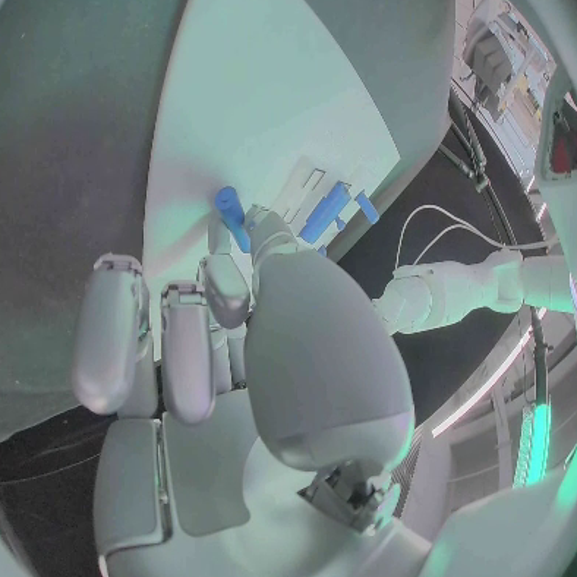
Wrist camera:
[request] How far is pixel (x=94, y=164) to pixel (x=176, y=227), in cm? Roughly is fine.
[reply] About 6 centimeters.
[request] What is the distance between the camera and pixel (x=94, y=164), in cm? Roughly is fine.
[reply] About 5 centimeters.
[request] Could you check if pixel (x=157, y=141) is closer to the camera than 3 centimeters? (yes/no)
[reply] No.
